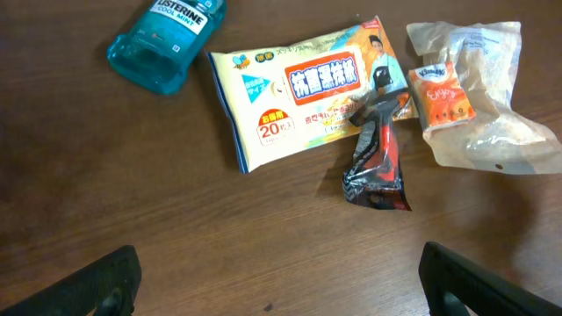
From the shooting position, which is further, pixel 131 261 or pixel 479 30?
pixel 479 30

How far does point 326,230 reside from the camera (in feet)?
0.974

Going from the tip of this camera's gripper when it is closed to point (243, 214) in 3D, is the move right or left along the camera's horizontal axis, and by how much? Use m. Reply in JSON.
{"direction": "left", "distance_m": 0.037}

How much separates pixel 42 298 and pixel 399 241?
30.8 centimetres

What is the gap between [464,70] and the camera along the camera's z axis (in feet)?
1.139

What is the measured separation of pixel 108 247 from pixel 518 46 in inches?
21.52

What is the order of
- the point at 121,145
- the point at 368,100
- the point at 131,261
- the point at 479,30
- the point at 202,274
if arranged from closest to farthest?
1. the point at 131,261
2. the point at 202,274
3. the point at 121,145
4. the point at 368,100
5. the point at 479,30

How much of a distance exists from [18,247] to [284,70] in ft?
0.971

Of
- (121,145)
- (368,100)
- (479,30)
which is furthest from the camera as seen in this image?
(479,30)

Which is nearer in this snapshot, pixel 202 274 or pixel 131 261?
pixel 131 261

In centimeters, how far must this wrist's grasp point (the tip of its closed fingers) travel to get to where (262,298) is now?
20.1

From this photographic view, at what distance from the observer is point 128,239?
266 mm

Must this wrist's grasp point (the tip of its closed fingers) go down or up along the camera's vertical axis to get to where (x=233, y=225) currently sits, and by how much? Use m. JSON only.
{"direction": "down", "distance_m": 0.033}

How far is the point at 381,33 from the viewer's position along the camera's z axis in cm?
33.8

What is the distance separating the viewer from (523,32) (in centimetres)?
42.6

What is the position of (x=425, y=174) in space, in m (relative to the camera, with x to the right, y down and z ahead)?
(0.169, 0.018, 0.333)

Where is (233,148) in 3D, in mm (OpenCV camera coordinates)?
(-52, -10, 306)

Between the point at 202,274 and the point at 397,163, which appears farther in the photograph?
the point at 397,163

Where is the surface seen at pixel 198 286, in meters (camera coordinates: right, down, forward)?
(-0.078, 0.119, 0.264)

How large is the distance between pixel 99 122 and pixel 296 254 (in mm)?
242

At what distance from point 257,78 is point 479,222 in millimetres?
299

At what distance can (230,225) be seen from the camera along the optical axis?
0.284 m

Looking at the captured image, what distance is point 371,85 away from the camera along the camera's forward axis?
1.059ft

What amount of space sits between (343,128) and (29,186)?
315 millimetres

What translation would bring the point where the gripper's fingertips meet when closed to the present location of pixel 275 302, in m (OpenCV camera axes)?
(-0.005, 0.103, 0.175)

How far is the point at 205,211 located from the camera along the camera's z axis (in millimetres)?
284

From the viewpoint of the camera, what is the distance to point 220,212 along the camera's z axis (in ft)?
0.937
